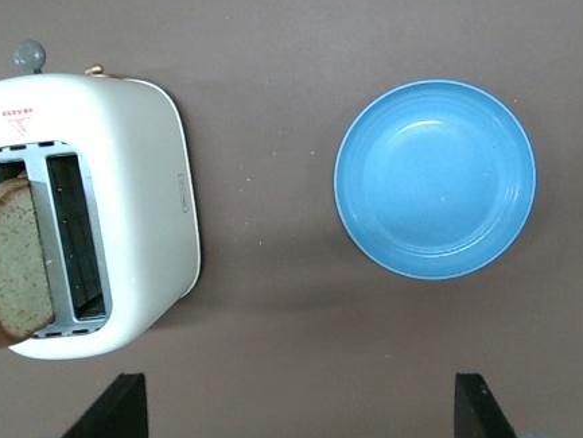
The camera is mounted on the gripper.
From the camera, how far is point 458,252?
Maybe 0.528 m.
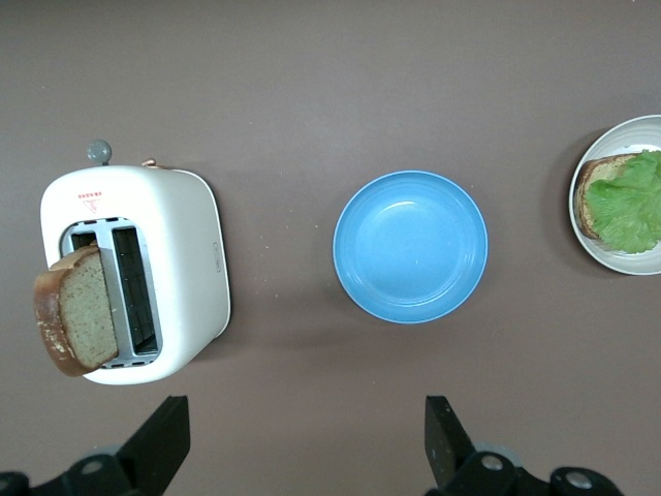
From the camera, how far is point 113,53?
Maybe 0.520 m.
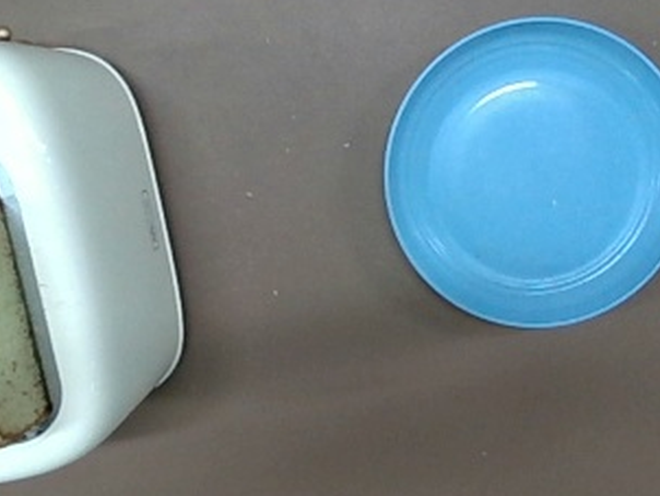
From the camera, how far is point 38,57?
Maybe 0.454 m.
